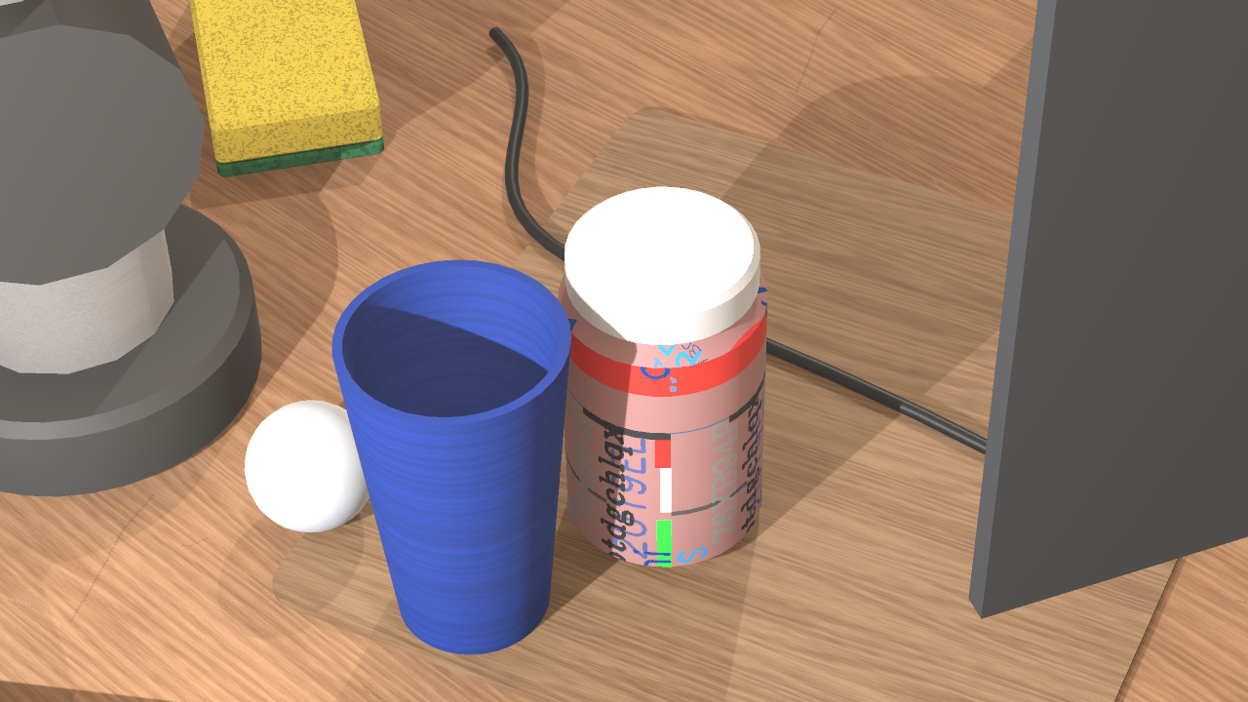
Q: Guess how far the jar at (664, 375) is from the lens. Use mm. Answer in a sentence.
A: The depth is 756 mm.
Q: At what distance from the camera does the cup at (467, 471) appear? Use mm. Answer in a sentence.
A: Its depth is about 729 mm.
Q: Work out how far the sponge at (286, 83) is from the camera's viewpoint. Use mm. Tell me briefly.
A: Roughly 972 mm from the viewpoint.
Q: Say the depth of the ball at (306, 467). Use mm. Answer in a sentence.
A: Its depth is about 807 mm.
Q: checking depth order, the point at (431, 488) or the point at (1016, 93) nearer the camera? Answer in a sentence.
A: The point at (431, 488) is nearer the lens.
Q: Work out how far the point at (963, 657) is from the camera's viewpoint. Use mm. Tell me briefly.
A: Roughly 794 mm.
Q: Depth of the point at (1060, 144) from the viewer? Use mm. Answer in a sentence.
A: The depth is 598 mm.
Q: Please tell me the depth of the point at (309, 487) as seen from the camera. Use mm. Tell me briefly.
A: Close to 808 mm.
